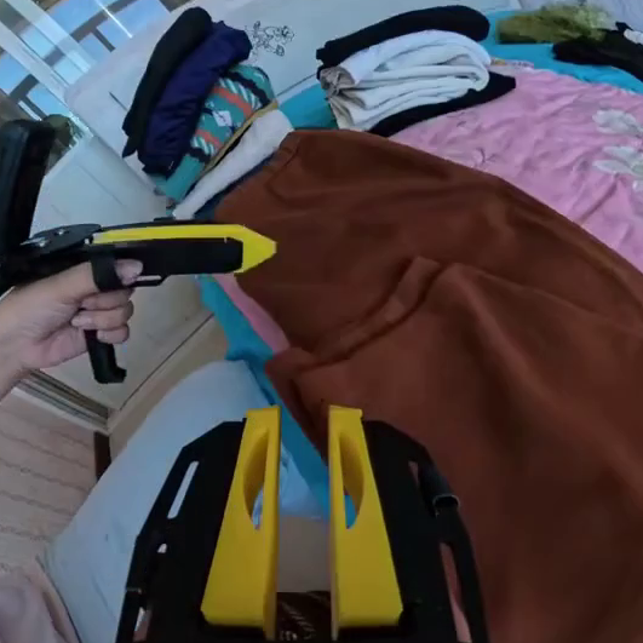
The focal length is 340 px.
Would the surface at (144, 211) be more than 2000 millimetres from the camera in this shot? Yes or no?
no
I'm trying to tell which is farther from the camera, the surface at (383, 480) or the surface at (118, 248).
surface at (118, 248)
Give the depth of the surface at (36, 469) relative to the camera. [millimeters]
1044
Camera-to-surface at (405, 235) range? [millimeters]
383
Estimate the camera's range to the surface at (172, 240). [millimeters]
196
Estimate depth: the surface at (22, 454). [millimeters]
1028
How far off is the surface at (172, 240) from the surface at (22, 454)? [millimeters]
1562
